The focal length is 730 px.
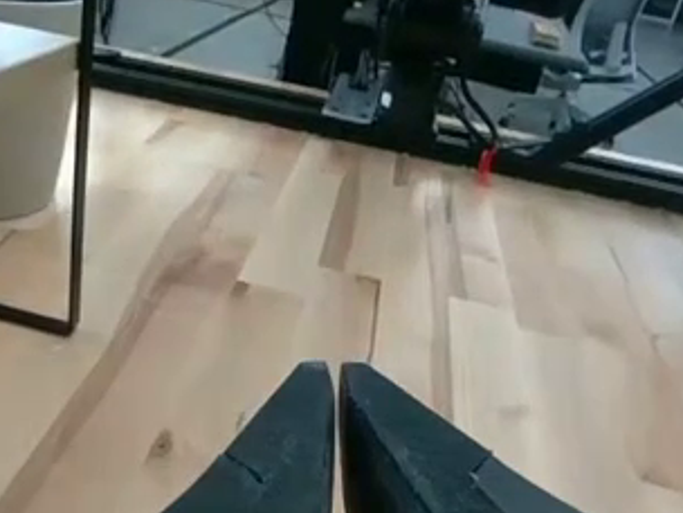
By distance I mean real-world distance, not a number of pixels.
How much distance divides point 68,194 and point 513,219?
36.0cm

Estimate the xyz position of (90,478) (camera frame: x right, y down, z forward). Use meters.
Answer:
(-0.099, 0.087, 0.277)

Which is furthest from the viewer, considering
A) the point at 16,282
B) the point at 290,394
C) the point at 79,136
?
the point at 16,282

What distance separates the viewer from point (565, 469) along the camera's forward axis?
0.349m

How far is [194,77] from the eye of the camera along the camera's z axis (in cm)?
77.6

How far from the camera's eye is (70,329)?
35.8 cm

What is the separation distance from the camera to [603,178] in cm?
73.6

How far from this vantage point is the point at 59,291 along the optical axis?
1.276 ft

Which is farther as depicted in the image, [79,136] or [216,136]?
[216,136]

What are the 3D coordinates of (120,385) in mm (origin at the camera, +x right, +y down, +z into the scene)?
(-104, 60, 331)

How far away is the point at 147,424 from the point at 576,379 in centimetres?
24.2

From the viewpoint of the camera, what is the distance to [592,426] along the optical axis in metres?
0.384

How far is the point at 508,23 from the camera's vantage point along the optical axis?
1182 millimetres

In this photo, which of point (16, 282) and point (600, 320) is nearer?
point (16, 282)

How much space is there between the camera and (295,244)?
503mm

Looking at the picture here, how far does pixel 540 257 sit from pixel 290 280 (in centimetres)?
21.5

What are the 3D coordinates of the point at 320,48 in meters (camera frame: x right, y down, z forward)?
(-0.036, -0.321, 1.130)

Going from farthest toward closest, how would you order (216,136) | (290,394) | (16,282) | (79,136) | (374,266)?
1. (216,136)
2. (374,266)
3. (16,282)
4. (79,136)
5. (290,394)

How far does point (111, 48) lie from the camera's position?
81.3 cm

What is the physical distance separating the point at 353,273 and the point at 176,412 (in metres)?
0.190

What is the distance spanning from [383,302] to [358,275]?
0.033 meters

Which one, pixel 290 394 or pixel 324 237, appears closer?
pixel 290 394
